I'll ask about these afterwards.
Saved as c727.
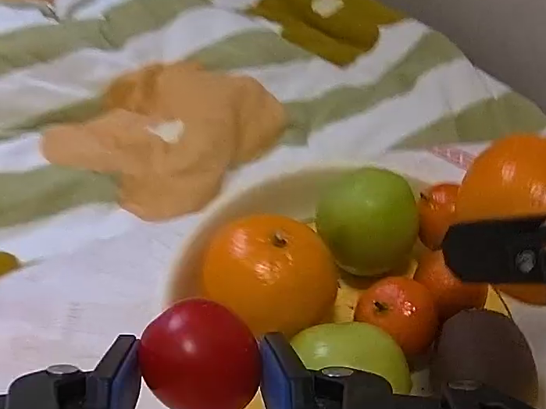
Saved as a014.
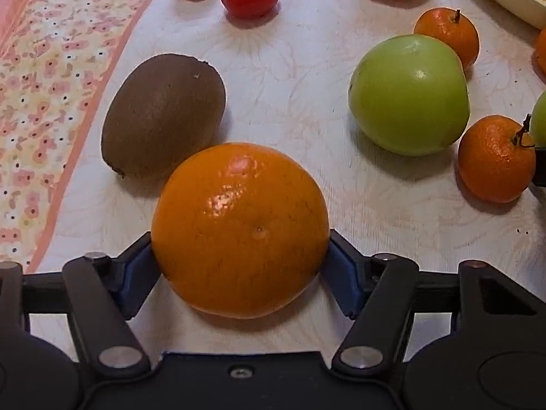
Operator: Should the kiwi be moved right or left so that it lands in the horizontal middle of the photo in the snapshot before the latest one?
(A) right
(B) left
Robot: (B)
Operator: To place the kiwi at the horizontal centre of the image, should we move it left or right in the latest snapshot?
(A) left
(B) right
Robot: (B)
